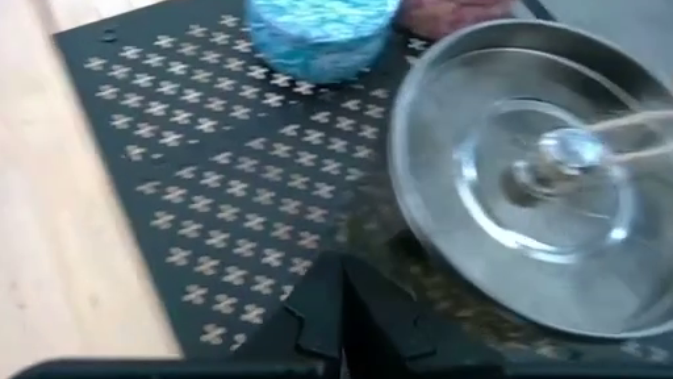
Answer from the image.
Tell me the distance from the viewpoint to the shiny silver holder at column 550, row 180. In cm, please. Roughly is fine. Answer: 17 centimeters
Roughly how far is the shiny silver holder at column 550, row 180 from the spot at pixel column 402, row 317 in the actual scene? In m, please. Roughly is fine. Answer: 0.13 meters
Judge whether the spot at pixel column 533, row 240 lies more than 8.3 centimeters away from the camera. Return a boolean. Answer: true
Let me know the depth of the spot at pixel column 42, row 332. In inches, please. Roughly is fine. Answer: 10 inches
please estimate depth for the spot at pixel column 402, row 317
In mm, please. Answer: 72 millimeters
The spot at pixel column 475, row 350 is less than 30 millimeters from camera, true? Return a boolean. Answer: false
